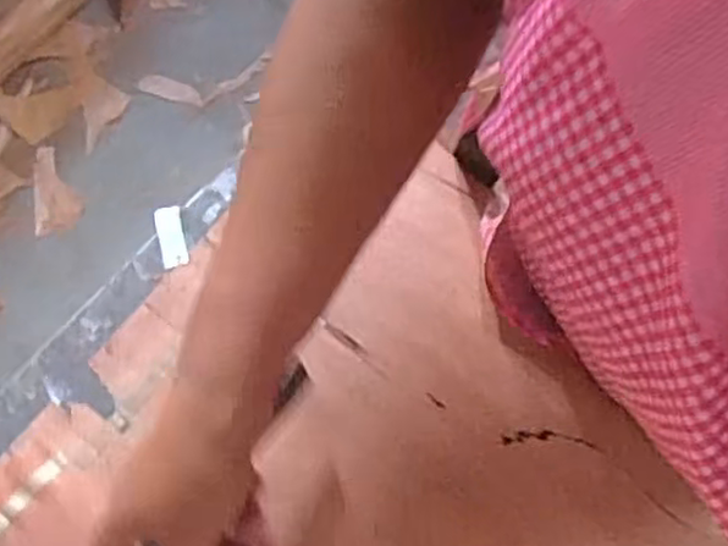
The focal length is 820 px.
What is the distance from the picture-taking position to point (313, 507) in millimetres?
421

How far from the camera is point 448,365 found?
0.458m

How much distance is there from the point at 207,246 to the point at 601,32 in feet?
0.916

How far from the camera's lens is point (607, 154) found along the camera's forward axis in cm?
24.2

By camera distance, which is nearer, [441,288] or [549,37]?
[549,37]

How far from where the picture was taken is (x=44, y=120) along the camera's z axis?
1314 mm

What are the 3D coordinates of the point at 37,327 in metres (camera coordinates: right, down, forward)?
(-0.517, 0.086, 1.245)

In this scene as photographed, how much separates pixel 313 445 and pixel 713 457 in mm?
219

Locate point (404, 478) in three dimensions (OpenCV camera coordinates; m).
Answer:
(0.021, 0.110, 0.437)

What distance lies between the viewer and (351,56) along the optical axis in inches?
12.33

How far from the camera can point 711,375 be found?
242 millimetres

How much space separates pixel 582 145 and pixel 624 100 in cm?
2.0

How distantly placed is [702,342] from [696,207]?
1.53 inches

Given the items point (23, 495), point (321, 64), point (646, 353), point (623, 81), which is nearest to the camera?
point (623, 81)

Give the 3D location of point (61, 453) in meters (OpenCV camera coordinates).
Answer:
(-0.160, 0.096, 0.415)

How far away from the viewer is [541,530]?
0.442 meters

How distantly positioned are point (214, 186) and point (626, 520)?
0.949 ft

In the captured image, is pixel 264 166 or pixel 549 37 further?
pixel 264 166

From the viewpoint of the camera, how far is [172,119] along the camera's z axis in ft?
4.483

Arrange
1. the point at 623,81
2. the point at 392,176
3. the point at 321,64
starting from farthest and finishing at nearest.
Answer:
the point at 392,176, the point at 321,64, the point at 623,81

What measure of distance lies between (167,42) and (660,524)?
3.832 ft

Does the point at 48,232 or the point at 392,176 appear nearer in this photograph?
the point at 392,176

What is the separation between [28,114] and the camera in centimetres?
130.7
